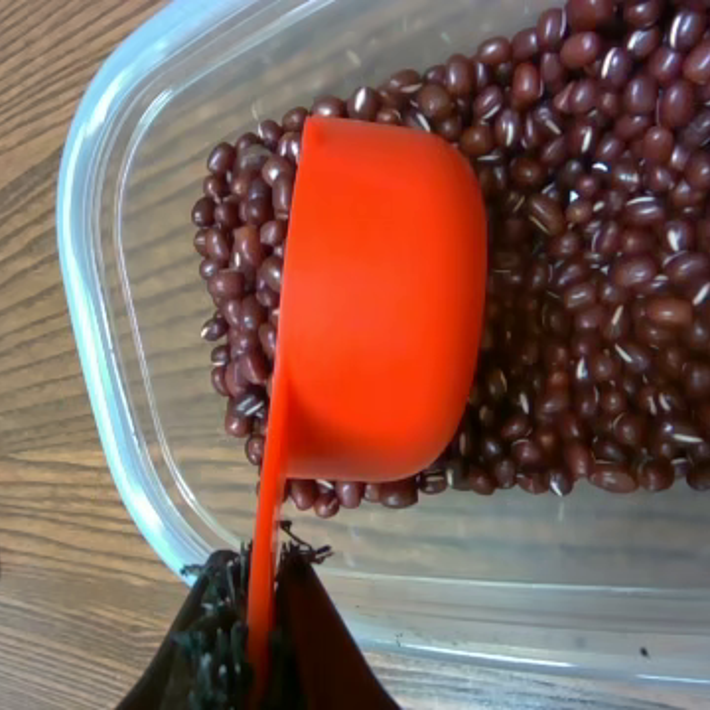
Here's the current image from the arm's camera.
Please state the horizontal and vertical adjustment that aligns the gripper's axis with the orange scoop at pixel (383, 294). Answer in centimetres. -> Right 1.6 cm, up 3.9 cm.
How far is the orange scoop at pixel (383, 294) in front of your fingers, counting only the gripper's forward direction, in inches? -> 0.8 in.
